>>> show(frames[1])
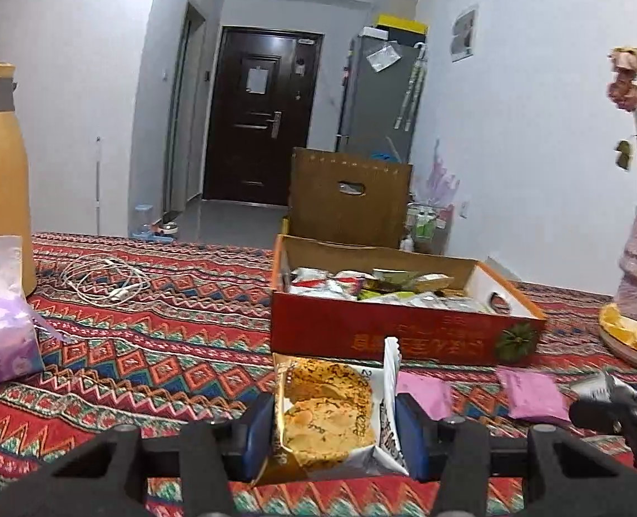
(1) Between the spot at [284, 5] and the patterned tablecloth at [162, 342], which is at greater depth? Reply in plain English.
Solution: Probably the spot at [284, 5].
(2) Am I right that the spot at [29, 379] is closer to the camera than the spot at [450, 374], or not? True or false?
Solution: true
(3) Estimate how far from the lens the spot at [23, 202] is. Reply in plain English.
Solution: It's 45.0 centimetres away.
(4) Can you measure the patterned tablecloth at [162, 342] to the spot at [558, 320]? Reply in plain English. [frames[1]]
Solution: Best guess: 62.2 centimetres.
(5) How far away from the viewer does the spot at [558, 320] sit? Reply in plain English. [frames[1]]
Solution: Roughly 63.1 centimetres.
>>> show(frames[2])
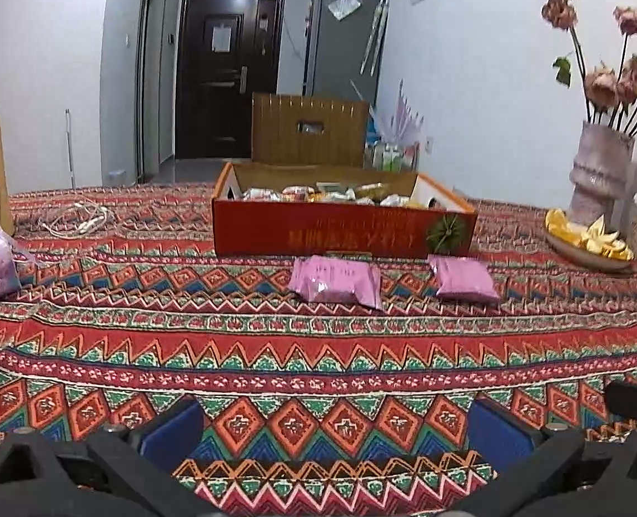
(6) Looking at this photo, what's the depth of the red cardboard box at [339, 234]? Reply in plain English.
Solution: It's roughly 49.5 centimetres from the lens.
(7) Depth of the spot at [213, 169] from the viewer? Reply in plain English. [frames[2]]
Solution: 425.7 centimetres.
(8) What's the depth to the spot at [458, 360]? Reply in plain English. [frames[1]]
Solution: About 44.9 centimetres.
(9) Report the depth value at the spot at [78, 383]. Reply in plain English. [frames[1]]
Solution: 31.9 centimetres from the camera.
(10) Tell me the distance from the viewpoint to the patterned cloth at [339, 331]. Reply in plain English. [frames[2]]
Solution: The camera is 35.9 centimetres from the patterned cloth at [339, 331].
